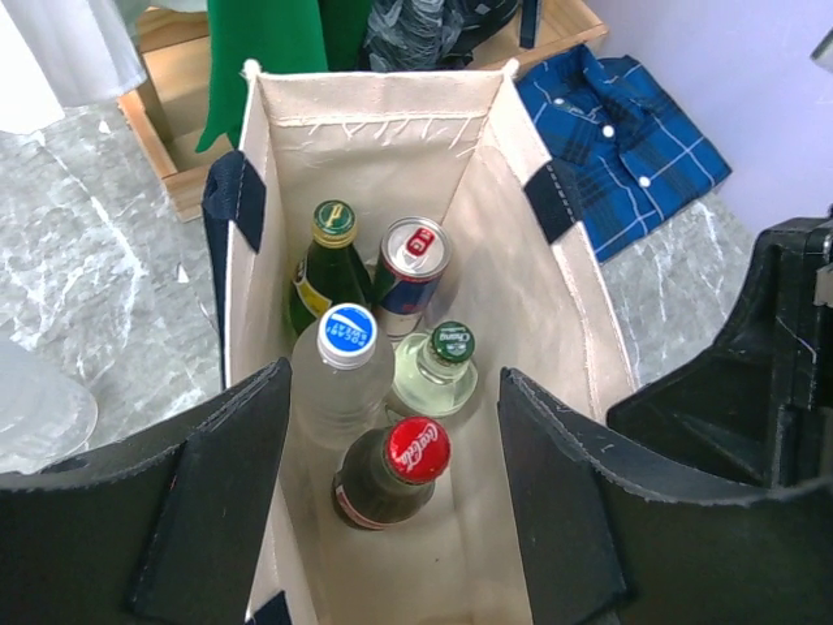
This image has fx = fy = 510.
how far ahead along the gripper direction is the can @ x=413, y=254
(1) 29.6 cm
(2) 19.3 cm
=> 2
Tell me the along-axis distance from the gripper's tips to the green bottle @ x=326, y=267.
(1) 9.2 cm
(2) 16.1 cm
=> 2
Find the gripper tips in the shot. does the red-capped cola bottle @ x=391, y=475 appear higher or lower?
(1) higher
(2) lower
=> 2
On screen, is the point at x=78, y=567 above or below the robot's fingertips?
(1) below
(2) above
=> 1
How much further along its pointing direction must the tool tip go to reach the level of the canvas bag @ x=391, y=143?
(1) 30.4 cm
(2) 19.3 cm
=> 2
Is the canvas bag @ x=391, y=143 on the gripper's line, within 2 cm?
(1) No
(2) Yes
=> 1
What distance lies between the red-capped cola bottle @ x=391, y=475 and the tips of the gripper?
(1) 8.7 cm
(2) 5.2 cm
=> 1
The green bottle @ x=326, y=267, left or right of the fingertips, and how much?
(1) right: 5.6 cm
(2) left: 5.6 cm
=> 2
